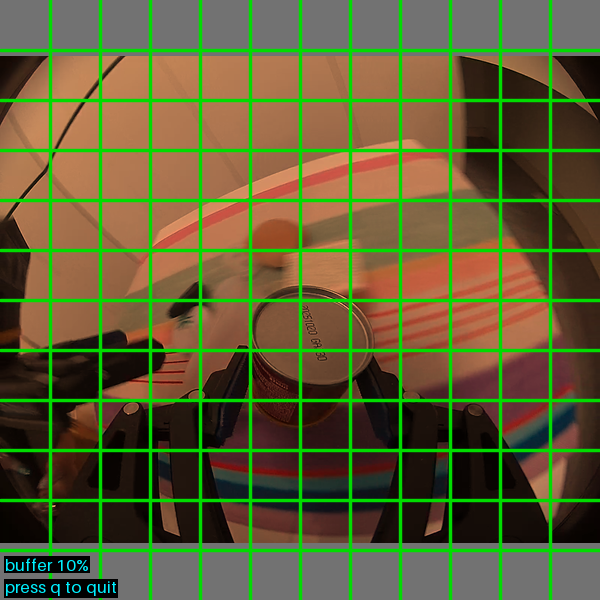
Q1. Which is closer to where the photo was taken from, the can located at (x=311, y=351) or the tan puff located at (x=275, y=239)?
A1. That's the can.

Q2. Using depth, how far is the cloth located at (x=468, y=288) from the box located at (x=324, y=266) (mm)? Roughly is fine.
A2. Around 126 millimeters, point to point.

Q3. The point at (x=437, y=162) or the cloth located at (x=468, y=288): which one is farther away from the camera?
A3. The point at (x=437, y=162), by depth.

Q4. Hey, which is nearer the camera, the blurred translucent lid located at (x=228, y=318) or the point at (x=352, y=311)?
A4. The point at (x=352, y=311) is nearer.

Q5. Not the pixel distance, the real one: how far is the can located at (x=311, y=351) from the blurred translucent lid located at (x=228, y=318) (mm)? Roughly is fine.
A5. Around 159 millimeters.

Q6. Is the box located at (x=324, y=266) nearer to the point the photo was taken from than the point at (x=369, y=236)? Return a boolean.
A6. True

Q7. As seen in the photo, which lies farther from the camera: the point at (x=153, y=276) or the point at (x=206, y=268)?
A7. The point at (x=153, y=276) is farther.

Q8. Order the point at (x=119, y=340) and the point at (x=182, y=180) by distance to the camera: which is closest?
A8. The point at (x=119, y=340) is closest.

